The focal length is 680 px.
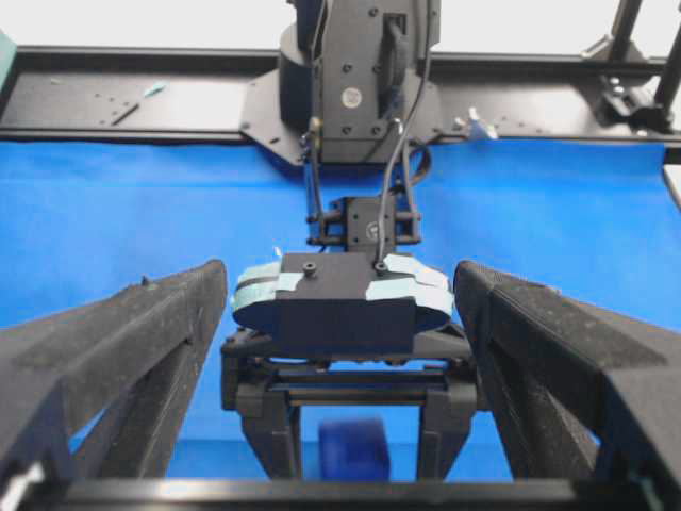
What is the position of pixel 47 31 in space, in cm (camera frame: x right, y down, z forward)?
(-36.4, -28.4, 87.1)

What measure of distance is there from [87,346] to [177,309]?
3.1cm

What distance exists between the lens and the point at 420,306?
24.1 cm

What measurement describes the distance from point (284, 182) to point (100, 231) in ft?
0.57

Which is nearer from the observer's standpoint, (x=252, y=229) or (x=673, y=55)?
(x=252, y=229)

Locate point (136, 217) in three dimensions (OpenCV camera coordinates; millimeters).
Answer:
(-173, -30, 610)

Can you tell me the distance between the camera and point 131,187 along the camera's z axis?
638 millimetres

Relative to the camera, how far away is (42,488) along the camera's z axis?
86 millimetres

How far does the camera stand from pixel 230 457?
0.44 m

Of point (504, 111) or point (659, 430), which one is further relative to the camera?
point (504, 111)

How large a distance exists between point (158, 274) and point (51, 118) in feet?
0.91

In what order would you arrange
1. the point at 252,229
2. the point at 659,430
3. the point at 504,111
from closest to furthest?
the point at 659,430 → the point at 252,229 → the point at 504,111

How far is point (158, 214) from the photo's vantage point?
2.010 ft

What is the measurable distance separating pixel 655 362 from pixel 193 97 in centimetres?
72.0

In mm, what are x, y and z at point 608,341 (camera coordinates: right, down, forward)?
(42, 14, 102)

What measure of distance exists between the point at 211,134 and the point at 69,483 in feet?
1.99

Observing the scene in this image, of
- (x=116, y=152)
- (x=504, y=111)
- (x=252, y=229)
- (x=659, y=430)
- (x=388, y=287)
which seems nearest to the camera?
(x=659, y=430)

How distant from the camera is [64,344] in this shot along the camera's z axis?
103 mm

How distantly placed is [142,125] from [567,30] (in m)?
0.55

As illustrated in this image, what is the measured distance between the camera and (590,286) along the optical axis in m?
0.56

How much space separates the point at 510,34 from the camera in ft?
2.84

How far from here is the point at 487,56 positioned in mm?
796

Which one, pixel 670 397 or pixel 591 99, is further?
pixel 591 99
